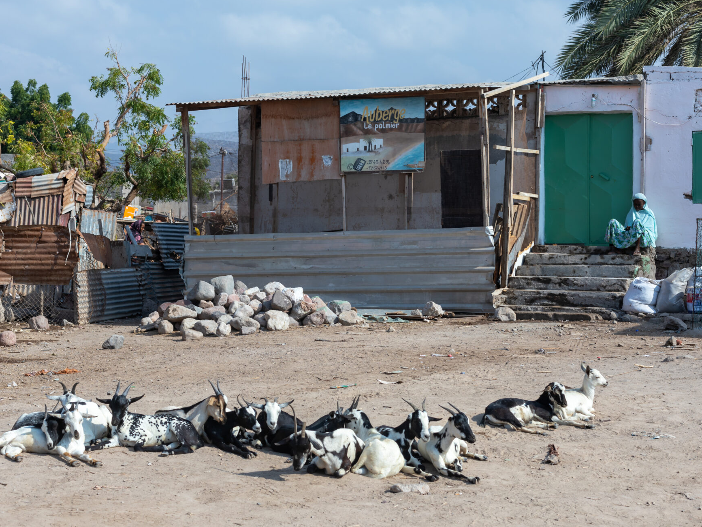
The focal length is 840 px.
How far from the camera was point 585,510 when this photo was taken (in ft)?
15.5

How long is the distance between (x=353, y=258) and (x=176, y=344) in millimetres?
3590

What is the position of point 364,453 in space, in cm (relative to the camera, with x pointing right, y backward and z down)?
(9, -531, 119)

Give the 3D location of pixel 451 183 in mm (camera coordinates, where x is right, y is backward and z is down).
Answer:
(1780, -14794, -1410)

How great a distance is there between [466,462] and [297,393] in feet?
7.99

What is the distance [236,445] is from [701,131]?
10.5m

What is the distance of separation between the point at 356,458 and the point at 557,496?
4.12 feet

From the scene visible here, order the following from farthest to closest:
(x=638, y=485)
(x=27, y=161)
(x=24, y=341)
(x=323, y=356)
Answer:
(x=27, y=161), (x=24, y=341), (x=323, y=356), (x=638, y=485)

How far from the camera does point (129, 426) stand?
586 cm

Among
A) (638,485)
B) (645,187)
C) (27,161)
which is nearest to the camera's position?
(638,485)

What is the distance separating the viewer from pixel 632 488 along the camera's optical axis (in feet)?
16.7

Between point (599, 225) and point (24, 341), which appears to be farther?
point (599, 225)

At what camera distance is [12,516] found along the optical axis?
456 centimetres

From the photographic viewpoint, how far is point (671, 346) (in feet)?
32.0

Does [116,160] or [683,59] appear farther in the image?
[116,160]

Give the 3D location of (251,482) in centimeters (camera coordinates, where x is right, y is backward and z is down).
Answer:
(-61, -523, 134)

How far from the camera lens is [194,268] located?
1433cm

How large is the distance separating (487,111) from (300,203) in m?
3.90

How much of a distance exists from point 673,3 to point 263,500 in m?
15.4

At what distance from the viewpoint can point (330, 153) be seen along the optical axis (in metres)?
13.9

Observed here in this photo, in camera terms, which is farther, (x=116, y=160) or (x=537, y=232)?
(x=116, y=160)

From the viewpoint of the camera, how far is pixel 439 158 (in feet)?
48.7

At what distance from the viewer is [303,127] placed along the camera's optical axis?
1406 centimetres
